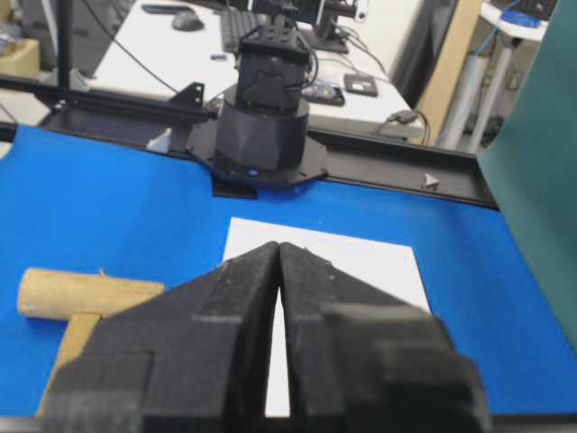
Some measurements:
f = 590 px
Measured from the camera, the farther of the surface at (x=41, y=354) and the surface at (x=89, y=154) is the surface at (x=89, y=154).
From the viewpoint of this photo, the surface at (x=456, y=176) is 34.8 in away.
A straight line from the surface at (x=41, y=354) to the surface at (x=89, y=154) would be 14.3 in long.
